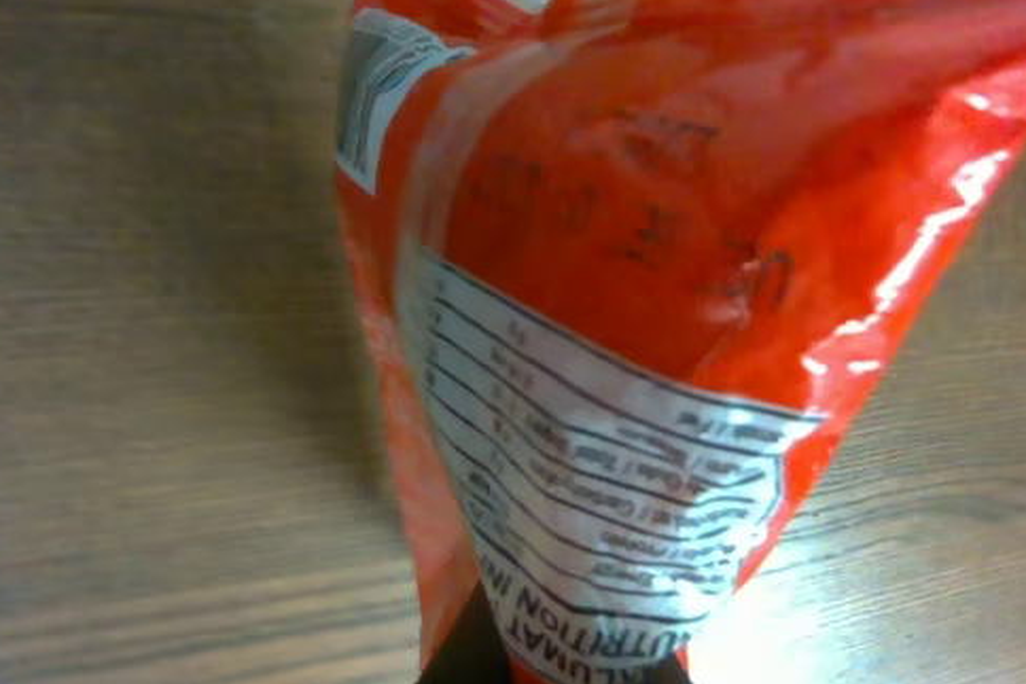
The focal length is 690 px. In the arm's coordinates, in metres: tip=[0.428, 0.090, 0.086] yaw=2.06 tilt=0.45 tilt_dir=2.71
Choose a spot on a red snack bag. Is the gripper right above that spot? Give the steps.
Red snack bag: pixel (607, 452)
Spot straight below the gripper: (425, 415)
Error right in the picture ≈ -0.006 m (as if seen from straight overhead; perspective puts the point's pixel right of the landing spot)
Error up in the picture ≈ 0.031 m (as if seen from straight overhead; perspective puts the point's pixel below the landing spot)
Picture right, in the arm's axes = (cos(yaw), sin(yaw)) = (cos(2.06), sin(2.06)) = (-0.470, 0.883)
Picture up, in the arm's axes = (-sin(yaw), cos(yaw)) = (-0.883, -0.470)
Move = error right * picture right + error up * picture up = -0.006 * (-0.470, 0.883) + 0.031 * (-0.883, -0.470) = (-0.025, -0.020) m
Target = tip + move = (0.428, 0.090) + (-0.025, -0.020) = (0.403, 0.070) m
Length of the move = sqrt((-0.025)^2 + (-0.020)^2) = 0.032 m
Lined up (within 0.02 m)? 0.032 >= 0.02, so no
